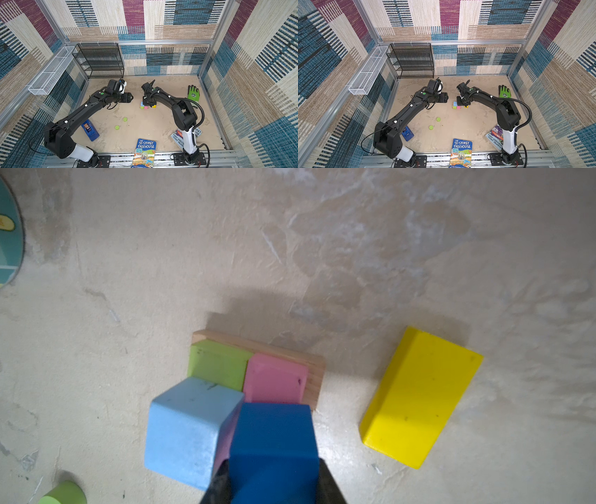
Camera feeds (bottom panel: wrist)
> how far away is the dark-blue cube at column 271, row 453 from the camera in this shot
0.079 m
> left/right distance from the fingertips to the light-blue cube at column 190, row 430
left: 0.030 m
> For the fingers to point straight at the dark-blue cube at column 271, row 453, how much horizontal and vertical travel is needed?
right: 0.001 m and up: 0.021 m
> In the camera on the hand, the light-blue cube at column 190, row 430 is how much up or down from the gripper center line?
up: 0.019 m
